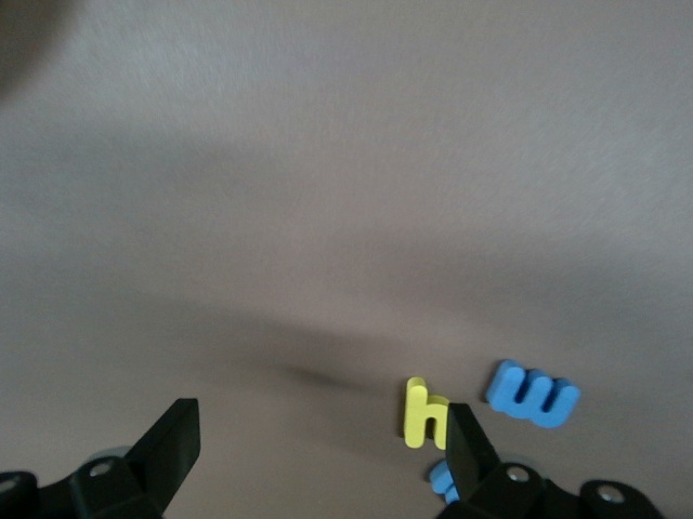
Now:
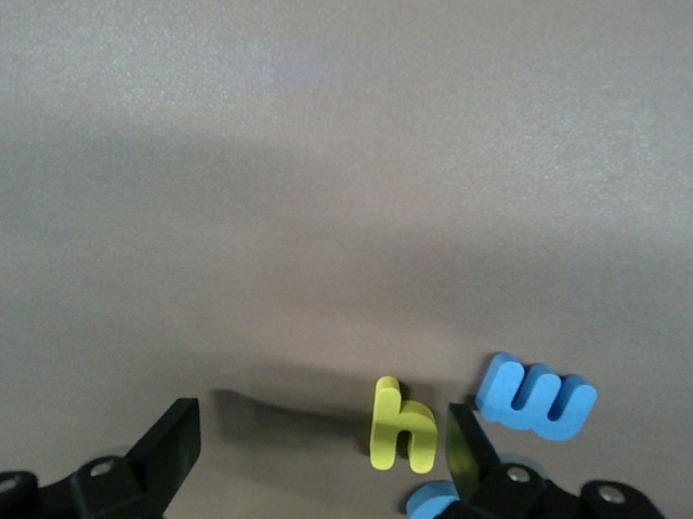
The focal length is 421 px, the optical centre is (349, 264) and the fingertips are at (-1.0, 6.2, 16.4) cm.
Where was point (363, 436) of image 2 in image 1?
[397, 417]
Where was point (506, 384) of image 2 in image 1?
[510, 384]
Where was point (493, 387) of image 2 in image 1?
[499, 386]
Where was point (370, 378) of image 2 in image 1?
[392, 367]
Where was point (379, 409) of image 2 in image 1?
[411, 400]
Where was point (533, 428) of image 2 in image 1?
[530, 417]
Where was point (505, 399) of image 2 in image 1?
[509, 395]
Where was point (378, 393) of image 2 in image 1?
[410, 389]
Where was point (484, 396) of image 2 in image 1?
[492, 393]
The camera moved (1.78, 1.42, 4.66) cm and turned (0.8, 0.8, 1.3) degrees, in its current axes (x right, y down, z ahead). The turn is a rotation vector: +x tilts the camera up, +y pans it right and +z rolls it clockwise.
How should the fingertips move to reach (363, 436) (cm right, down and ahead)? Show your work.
Match in image 1: (397, 417)
Lens distortion: small
Without the rotation = (397, 417) rotated by (-0.8, -0.8, -1.3) degrees = (395, 422)
Parallax in x = 395 − 363 = 32 px
Pixels from centre = 395 − 349 = 46 px
Depth = (focal length × move right − pixels from centre × move ahead) ÷ parallax = (421 × 1.78 − 46 × 4.66) ÷ 32 = (749.38 − 214.36) ÷ 32 = 535.02 ÷ 32 = 16.7 cm
Right of the camera = (x − centre x) × depth ÷ focal length = (363 − 349) × 16.7 ÷ 421 = 0.6 cm
Down from the camera = (y − centre y) × depth ÷ focal length = (436 − 264) × 16.7 ÷ 421 = 6.8 cm
From the fingertips = (right, down, depth) − fingertips = (0.6, 6.8, 16.7) − (-1.0, 6.2, 16.4) = (1.6, 0.6, 0.3) cm
Would closing now pinch that exact spot? yes
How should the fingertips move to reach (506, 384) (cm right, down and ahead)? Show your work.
Match in image 1: (510, 384)
Lens distortion: small
Without the rotation = (510, 384) rotated by (-0.8, -0.8, -1.3) degrees = (507, 386)
Parallax in y = 386 − 384 = 2 px, too small to triangulate
Depth by eye ≈ 14.4 cm
Right of the camera = (x − centre x) × depth ÷ focal length = (506 − 349) × 14.4 ÷ 421 = 5.4 cm
Down from the camera = (y − centre y) × depth ÷ focal length = (384 − 264) × 14.4 ÷ 421 = 4.1 cm
From the fingertips = (right, down, depth) − fingertips = (5.4, 4.1, 14.4) − (-1.0, 6.2, 16.4) = (6.4, -2.1, -2.0) cm
Would closing now pinch that exact spot? no
